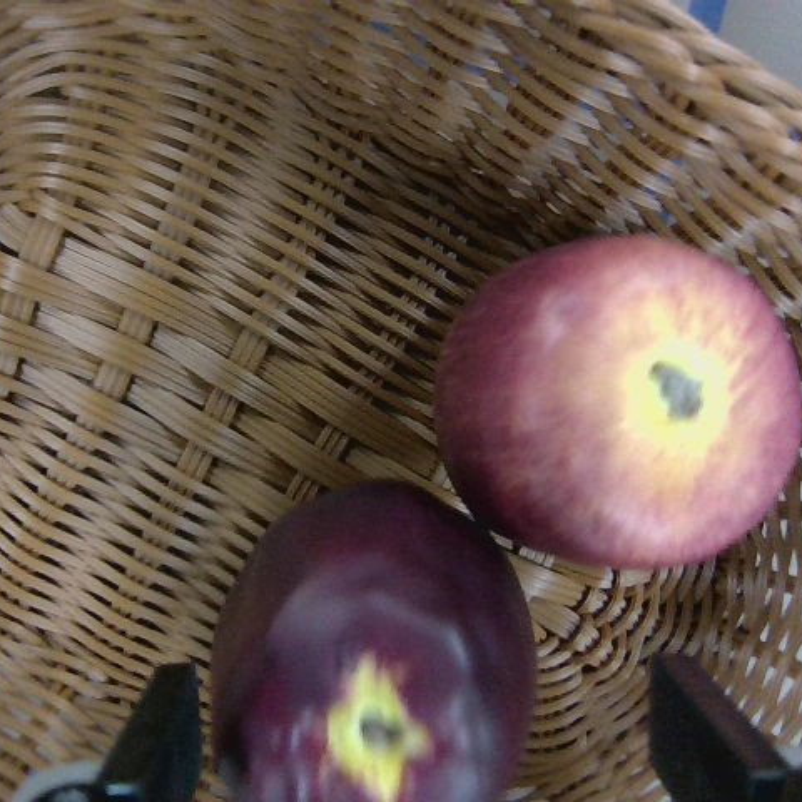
Prompt: Give me the width of the apple @ 620,410, please. No need to be exact.
Response: 8cm

Prompt: Compute the depth of the apple @ 620,410 in camera coordinates. No need to be exact.
Response: 15cm

Prompt: How far back from the lens is the basket @ 156,251? No need to be exact.
Response: 21cm

